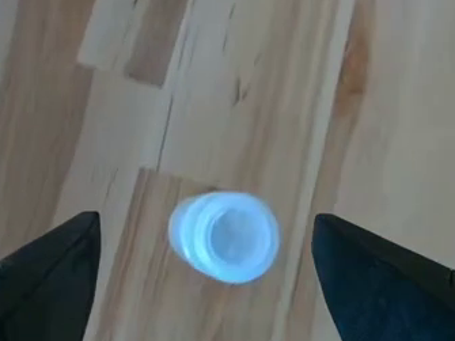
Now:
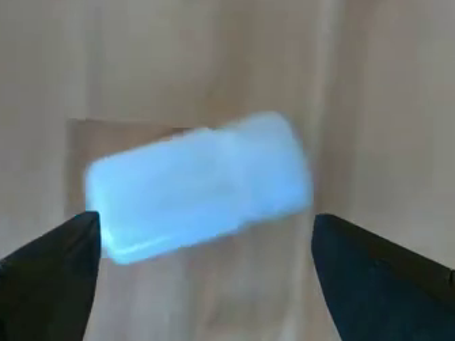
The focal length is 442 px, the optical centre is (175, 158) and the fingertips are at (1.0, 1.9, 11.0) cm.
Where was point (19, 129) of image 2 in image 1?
[103, 168]
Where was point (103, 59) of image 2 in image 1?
[171, 132]
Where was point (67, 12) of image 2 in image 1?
[152, 97]
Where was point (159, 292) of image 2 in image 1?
[177, 313]
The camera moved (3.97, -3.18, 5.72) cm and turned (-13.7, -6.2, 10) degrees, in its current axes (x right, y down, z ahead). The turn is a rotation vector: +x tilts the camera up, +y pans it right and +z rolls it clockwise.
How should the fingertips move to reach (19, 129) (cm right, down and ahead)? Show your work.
Same point in image 1: (103, 168)
Lens distortion: small
Without the rotation = (103, 168) rotated by (13.7, 6.2, -10) degrees = (144, 70)
Disparity in x = 144 - 19 = 125 px
Pixels from centre = 144 - 175 = -31 px
Depth = (focal length * move right - pixels from centre * move ahead) / disparity = (442 * 3.97 - (-31) * 5.72) / 125 = (1754.74 - (-177.32)) / 125 = 1932.06 / 125 = 15.5 cm
Right of the camera = (x - centre x) * depth / focal length = (19 - 175) * 15.5 / 442 = -5.5 cm
Down from the camera = (y - centre y) * depth / focal length = (129 - 158) * 15.5 / 442 = -1.0 cm
From the fingertips = (right, down, depth) - fingertips = (-5.5, -1.0, 15.5) - (1.0, 1.9, 11.0) = (-6.5, -2.9, 4.5) cm
If I closed now, would that point be between the fingertips? no
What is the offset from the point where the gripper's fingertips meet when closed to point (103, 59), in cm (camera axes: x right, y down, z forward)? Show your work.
Same point in image 1: (171, 132)
Lens distortion: small
Without the rotation = (171, 132) rotated by (13.7, 6.2, -10) degrees = (206, 19)
Disparity in x = 206 - 103 = 103 px
Pixels from centre = 206 - 175 = 31 px
Depth = (focal length * move right - pixels from centre * move ahead) / disparity = (442 * 3.97 - 31 * 5.72) / 103 = (1754.74 - 177.32) / 103 = 1577.42 / 103 = 15.3 cm
Right of the camera = (x - centre x) * depth / focal length = (103 - 175) * 15.3 / 442 = -2.5 cm
Down from the camera = (y - centre y) * depth / focal length = (59 - 158) * 15.3 / 442 = -3.4 cm
From the fingertips = (right, down, depth) - fingertips = (-2.5, -3.4, 15.3) - (1.0, 1.9, 11.0) = (-3.5, -5.3, 4.3) cm
If I closed now, would that point be between the fingertips? no
